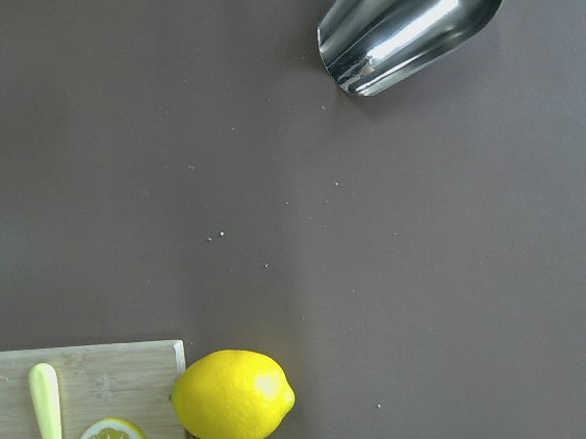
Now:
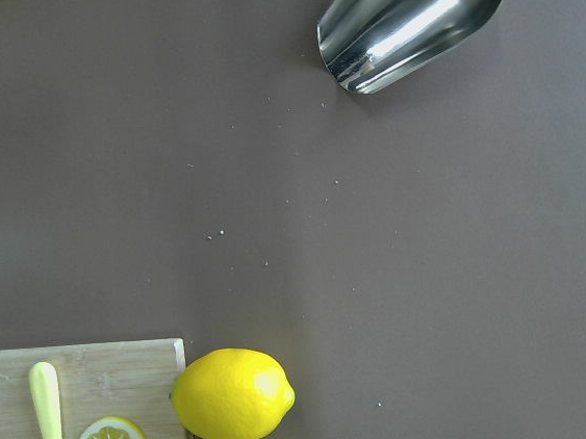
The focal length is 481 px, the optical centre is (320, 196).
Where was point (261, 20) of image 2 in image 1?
[262, 22]
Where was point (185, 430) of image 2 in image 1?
[185, 431]
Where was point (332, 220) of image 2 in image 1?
[332, 221]
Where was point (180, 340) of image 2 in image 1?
[180, 342]
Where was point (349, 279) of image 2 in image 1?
[349, 280]
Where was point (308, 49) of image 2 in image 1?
[308, 51]
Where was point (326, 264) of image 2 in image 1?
[326, 266]
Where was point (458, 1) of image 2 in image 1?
[458, 4]
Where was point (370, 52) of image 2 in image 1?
[370, 54]
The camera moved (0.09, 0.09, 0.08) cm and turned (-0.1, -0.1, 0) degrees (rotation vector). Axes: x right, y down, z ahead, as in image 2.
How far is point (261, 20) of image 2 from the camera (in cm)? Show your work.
Match in image 1: (262, 22)
Lens distortion: small
Corrected for the turn = (262, 22) rotated by (0.1, 0.1, 0) degrees = (263, 21)
Disparity in x = 263 - 261 = 2 px, too small to triangulate
Depth ~ 39.1 cm
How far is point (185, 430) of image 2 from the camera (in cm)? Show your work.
Match in image 1: (185, 431)
Lens distortion: small
Corrected for the turn = (185, 431) rotated by (0.1, 0.1, 0) degrees = (186, 430)
Disparity in x = 186 - 185 = 1 px, too small to triangulate
Depth ~ 39.4 cm
